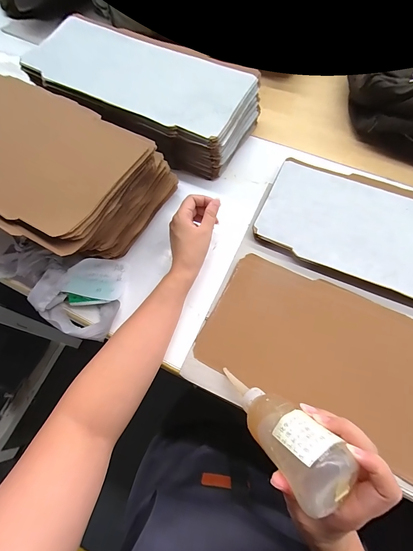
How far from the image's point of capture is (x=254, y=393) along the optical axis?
0.316m

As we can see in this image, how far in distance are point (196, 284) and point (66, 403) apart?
226 millimetres

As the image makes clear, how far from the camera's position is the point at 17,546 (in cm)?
18.4

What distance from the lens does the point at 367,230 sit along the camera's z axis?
0.432m

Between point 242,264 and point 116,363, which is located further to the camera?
point 242,264

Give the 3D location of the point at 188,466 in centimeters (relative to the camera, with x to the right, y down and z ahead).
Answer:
(-2.7, 29.4, 42.8)

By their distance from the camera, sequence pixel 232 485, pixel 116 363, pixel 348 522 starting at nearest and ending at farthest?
pixel 348 522 < pixel 116 363 < pixel 232 485

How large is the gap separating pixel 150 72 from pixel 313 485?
645 mm

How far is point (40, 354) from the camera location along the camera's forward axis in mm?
916

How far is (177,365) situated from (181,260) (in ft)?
0.473

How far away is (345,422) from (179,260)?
0.866 ft

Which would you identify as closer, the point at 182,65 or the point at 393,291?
the point at 393,291

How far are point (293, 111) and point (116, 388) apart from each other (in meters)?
0.607

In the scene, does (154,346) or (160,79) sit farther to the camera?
(160,79)

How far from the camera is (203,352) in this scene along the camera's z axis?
386 millimetres

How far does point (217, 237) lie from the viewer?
463 millimetres

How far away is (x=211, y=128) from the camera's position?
448 mm

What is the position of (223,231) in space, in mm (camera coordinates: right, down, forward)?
(29, -74, 467)

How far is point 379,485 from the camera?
0.735ft

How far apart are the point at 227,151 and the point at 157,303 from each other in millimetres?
303

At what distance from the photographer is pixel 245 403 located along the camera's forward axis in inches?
12.38

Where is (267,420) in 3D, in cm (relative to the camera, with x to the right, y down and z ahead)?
(5.9, 14.2, 27.1)

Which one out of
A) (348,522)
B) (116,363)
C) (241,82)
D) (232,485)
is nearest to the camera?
(348,522)
